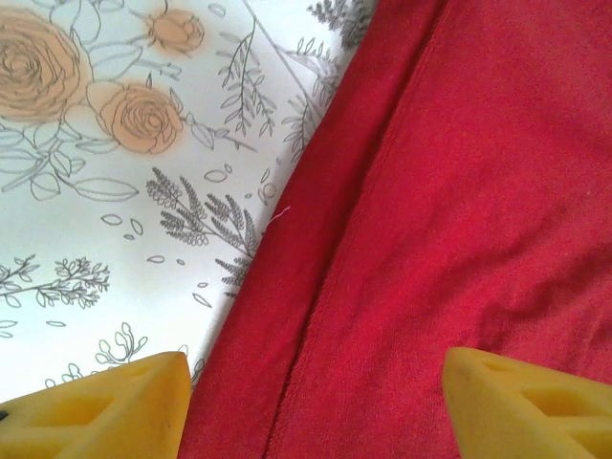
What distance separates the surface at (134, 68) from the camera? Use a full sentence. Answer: The estimated depth of the surface at (134, 68) from the camera is 0.141 m.
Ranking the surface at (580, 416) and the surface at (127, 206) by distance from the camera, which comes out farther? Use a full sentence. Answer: Between the surface at (580, 416) and the surface at (127, 206), the object deeper in the scene is the surface at (127, 206).
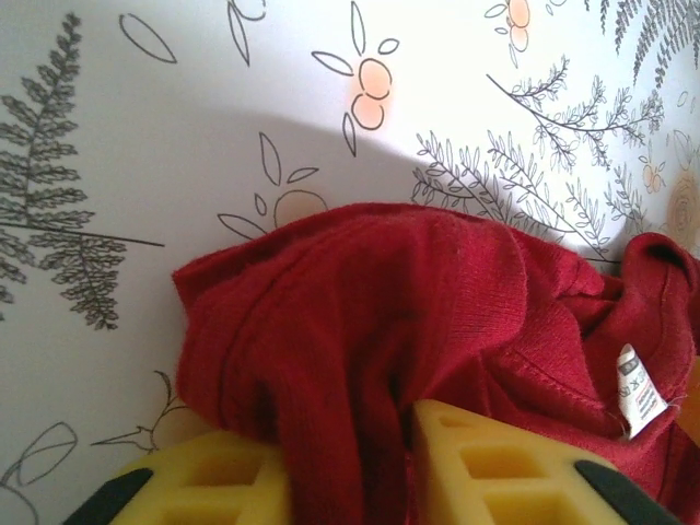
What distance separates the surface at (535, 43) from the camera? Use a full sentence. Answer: The estimated depth of the surface at (535, 43) from the camera is 0.131 m.
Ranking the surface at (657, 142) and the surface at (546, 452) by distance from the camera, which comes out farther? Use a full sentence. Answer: Between the surface at (657, 142) and the surface at (546, 452), the object deeper in the scene is the surface at (657, 142).
